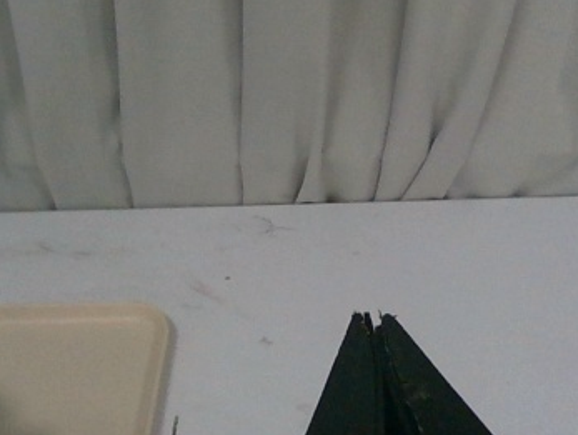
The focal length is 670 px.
Is the plate at pixel (94, 387) further back in the scene than the spot at (37, 92)? Answer yes or no.
no
Is the spot at (129, 384) further back in the scene than the spot at (240, 210)? Answer yes or no.
no
Is the spot at (265, 239) further back in the scene than the spot at (49, 17)? Answer yes or no.
yes
Give me the range from the camera to the spot at (423, 94).
around 536 millimetres
